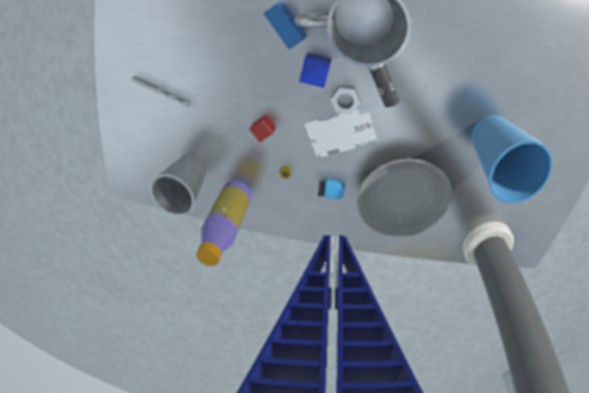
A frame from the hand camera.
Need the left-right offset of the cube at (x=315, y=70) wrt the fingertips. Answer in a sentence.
My estimate is 2.6 cm left.
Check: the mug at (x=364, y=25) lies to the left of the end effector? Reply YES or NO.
NO
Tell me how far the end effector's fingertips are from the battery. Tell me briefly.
Around 28.9 cm, I'd say.
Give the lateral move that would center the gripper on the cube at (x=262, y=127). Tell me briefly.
Roughly 9.7 cm left.
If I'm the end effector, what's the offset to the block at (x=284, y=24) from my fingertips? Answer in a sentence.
It needs 6.0 cm left, 5.5 cm up and 27.4 cm forward.
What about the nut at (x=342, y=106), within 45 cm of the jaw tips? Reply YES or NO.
YES
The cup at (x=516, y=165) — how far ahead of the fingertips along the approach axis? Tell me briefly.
Something like 24.7 cm.
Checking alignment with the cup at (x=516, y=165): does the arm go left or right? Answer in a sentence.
For the cup at (x=516, y=165), it's right.
